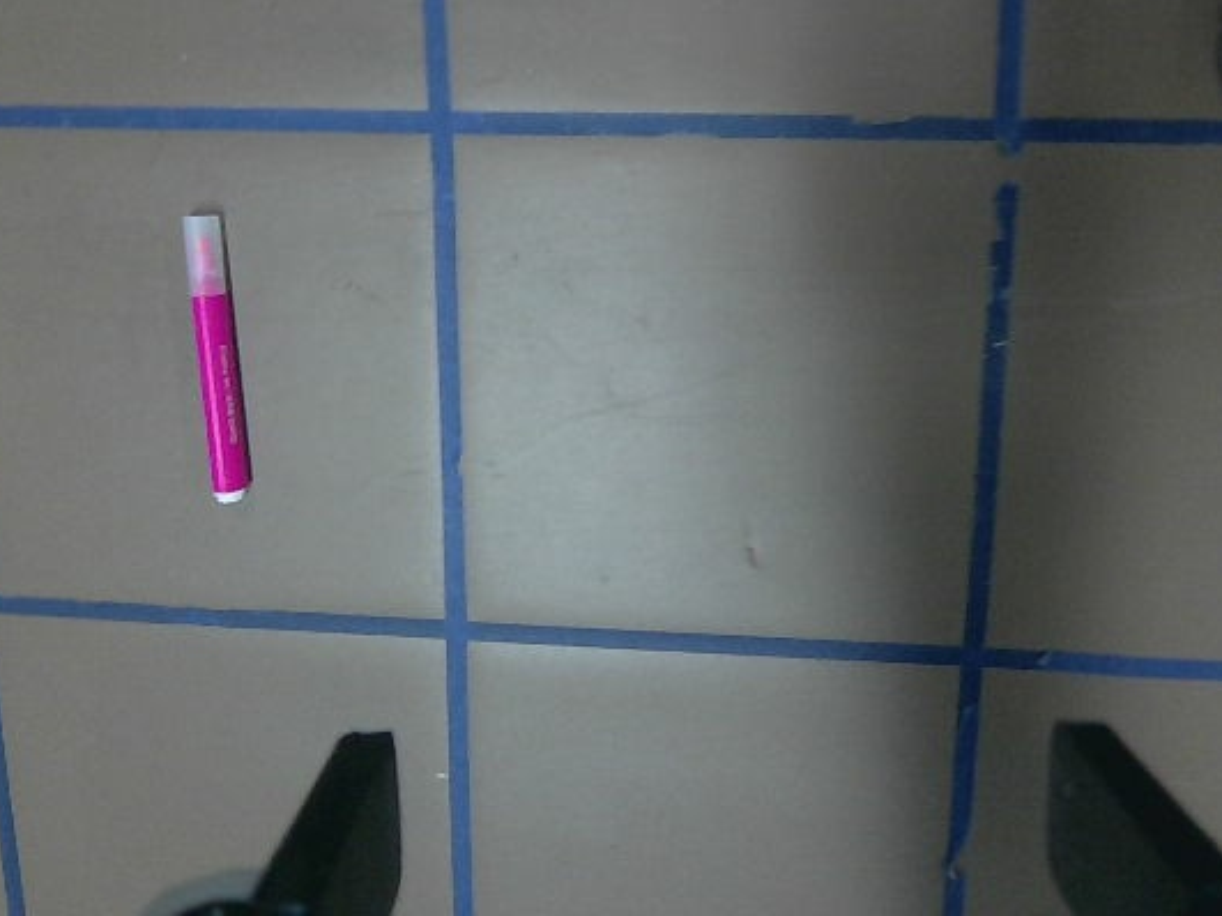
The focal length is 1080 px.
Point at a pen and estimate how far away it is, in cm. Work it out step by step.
Pixel: (217, 360)
Edge pixels: (201, 212), (234, 500)
Size in the image = sqrt((234 - 201)**2 + (500 - 212)**2) = 290 px
Actual size ~ 13.2 cm
Depth = focal length * actual size / size in the image = 1080 * 13.2 / 290 = 49.2 cm
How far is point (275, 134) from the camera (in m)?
0.465
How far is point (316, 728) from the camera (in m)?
0.535
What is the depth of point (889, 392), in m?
0.471
